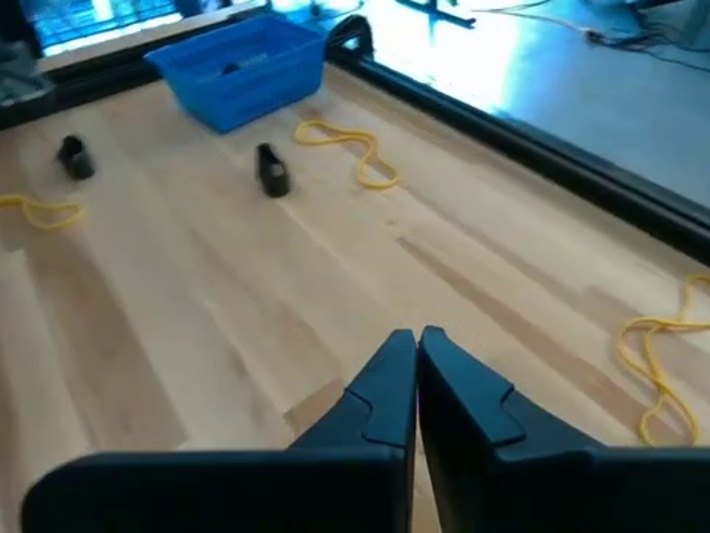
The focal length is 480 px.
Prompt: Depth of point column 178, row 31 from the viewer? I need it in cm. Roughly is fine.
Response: roughly 65 cm

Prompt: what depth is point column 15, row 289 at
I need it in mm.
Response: roughly 344 mm

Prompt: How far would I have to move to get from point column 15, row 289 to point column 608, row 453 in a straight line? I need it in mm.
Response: roughly 402 mm

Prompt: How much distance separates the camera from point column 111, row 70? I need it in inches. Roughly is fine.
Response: roughly 23 in

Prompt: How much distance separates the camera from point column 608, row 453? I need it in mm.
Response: roughly 35 mm

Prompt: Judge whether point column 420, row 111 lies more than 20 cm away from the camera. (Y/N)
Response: Y

